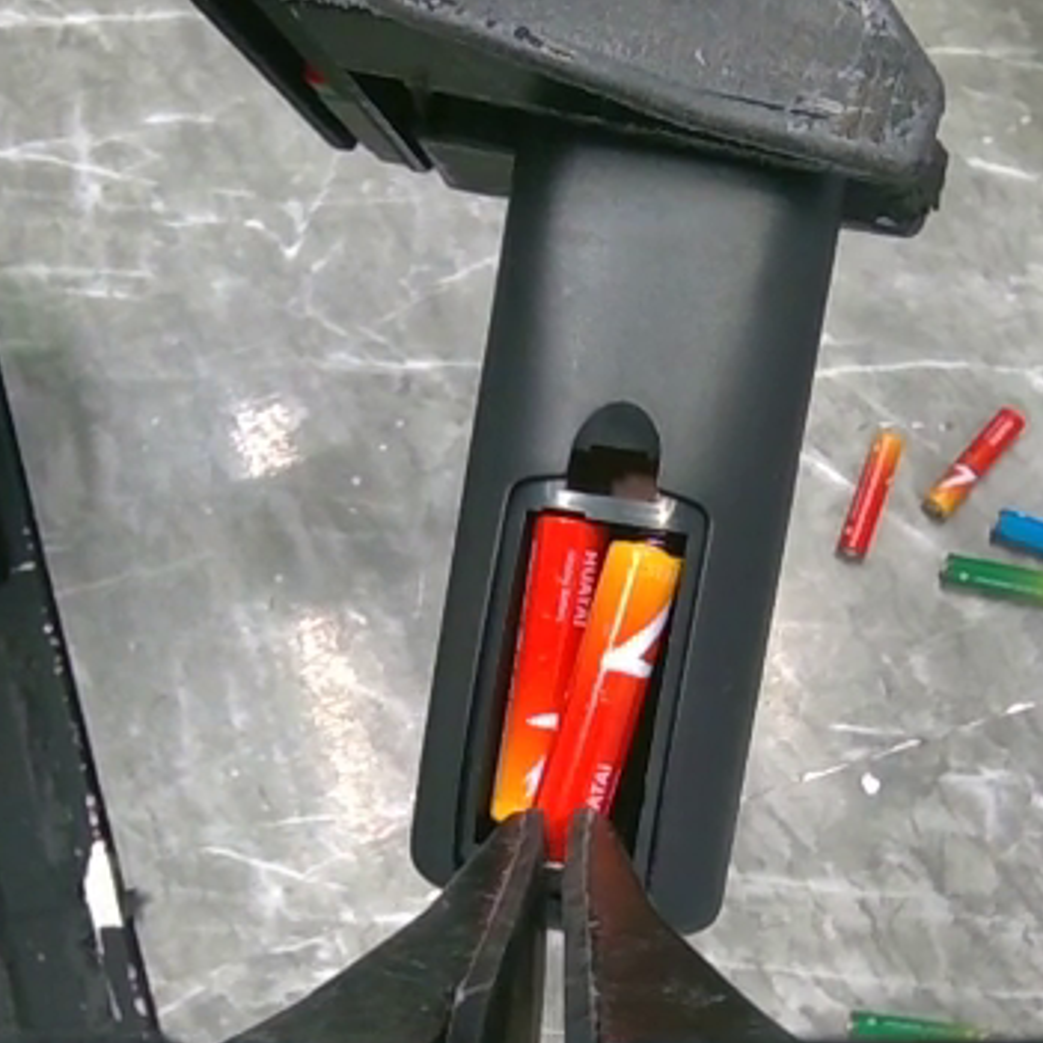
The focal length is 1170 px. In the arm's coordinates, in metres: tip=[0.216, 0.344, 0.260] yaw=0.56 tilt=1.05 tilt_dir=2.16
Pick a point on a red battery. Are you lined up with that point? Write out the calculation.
Red battery: at (637, 595)
Going straight down, the gripper lands at: (553, 839)
Gap right in the picture: about 0.012 m
Gap up in the picture: about 0.032 m
Picture right, in the arm's axes = (cos(yaw), sin(yaw)) = (cos(0.56), sin(0.56)) = (0.847, 0.531)
Picture up, in the arm's axes = (-sin(yaw), cos(yaw)) = (-0.531, 0.847)
Move = gap right * picture right + gap up * picture up = 0.012 * (0.847, 0.531) + 0.032 * (-0.531, 0.847) = (-0.007, 0.033) m
Target = tip + move = (0.216, 0.344) + (-0.007, 0.033) = (0.209, 0.377) m
Length of the move = sqrt((-0.007)^2 + 0.033^2) = 0.034 m
Lined up (within 0.02 m)? 0.034 >= 0.02, so no
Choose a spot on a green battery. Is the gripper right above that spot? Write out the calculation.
Green battery: at (979, 574)
Going straight down, the gripper lands at: (553, 839)
Gap right in the picture: about 0.117 m
Gap up in the picture: about 0.100 m
Picture right, in the arm's axes = (cos(yaw), sin(yaw)) = (cos(0.56), sin(0.56)) = (0.847, 0.531)
Picture up, in the arm's axes = (-sin(yaw), cos(yaw)) = (-0.531, 0.847)
Move = gap right * picture right + gap up * picture up = 0.117 * (0.847, 0.531) + 0.100 * (-0.531, 0.847) = (0.046, 0.147) m
Target = tip + move = (0.216, 0.344) + (0.046, 0.147) = (0.262, 0.491) m
Length of the move = sqrt(0.046^2 + 0.147^2) = 0.154 m
Lined up (within 0.02 m)? 0.154 >= 0.02, so no
